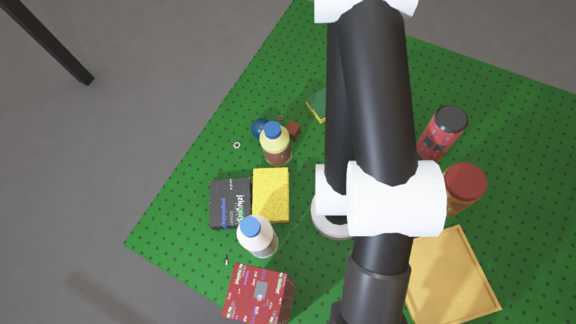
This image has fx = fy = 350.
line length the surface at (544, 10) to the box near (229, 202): 184 cm.
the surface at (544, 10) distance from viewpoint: 166 cm.
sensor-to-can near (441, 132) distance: 57 cm.
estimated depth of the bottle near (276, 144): 62 cm.
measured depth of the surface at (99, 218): 143 cm.
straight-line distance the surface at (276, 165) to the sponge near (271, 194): 7 cm.
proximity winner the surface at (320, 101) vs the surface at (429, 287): The surface at (429, 287).
